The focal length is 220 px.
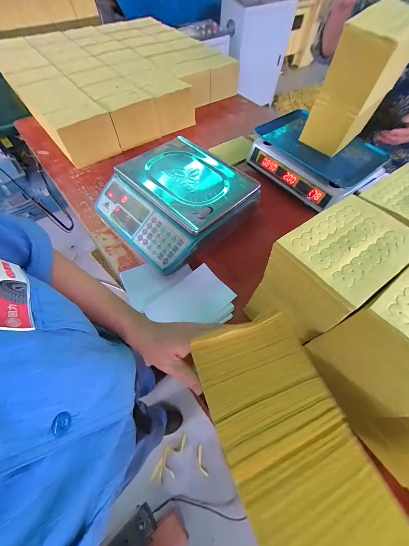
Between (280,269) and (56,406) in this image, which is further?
(280,269)

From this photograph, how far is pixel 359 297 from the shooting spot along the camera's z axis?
0.771ft

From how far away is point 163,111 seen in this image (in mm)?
737

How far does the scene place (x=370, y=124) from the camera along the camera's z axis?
0.776 metres

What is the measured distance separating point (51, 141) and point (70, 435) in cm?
95.9

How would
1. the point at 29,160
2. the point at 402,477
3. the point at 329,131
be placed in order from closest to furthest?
the point at 402,477
the point at 329,131
the point at 29,160

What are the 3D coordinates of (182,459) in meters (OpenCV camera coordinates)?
(-0.103, 0.883, 1.018)

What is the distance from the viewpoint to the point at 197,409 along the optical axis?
1.108 metres

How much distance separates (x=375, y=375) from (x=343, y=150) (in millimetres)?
638

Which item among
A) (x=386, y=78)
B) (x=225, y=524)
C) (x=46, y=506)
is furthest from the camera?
(x=225, y=524)

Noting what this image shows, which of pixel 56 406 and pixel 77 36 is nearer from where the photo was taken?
pixel 56 406

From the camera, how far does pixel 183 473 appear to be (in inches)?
39.11

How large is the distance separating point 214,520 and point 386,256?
1.256 metres

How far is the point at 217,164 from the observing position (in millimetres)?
541

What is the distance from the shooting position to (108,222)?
548mm

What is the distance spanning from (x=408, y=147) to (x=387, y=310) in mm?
863

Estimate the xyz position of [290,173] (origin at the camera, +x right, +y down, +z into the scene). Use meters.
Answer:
(0.251, -0.288, 0.623)

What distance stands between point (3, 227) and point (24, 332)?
0.158 metres

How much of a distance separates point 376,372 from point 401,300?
96 millimetres

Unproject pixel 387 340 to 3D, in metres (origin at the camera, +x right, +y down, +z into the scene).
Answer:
(0.199, 0.073, 0.234)

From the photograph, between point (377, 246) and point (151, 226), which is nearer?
point (377, 246)

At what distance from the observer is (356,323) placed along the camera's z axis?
10.06 inches

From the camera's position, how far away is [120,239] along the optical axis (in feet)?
1.757
